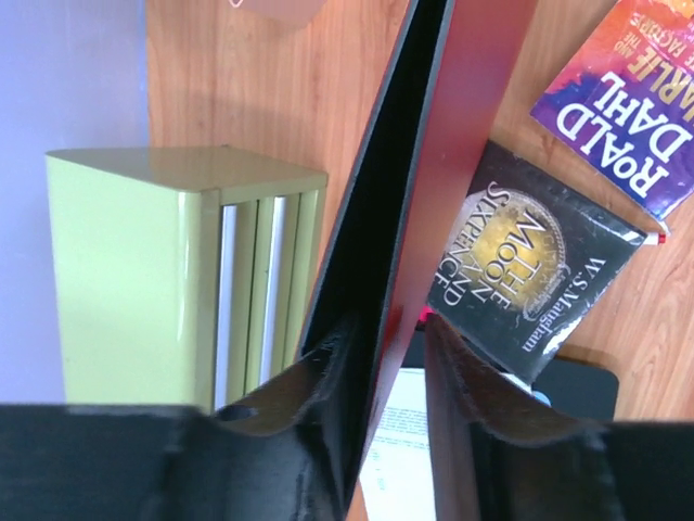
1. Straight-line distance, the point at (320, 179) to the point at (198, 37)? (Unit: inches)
9.2 inches
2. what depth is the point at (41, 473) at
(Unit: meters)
0.034 meters
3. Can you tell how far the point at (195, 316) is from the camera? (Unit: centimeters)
39.3 centimeters
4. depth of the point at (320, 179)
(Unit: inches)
19.0 inches
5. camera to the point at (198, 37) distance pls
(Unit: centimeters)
55.3 centimeters
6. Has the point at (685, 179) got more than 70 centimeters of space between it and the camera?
no
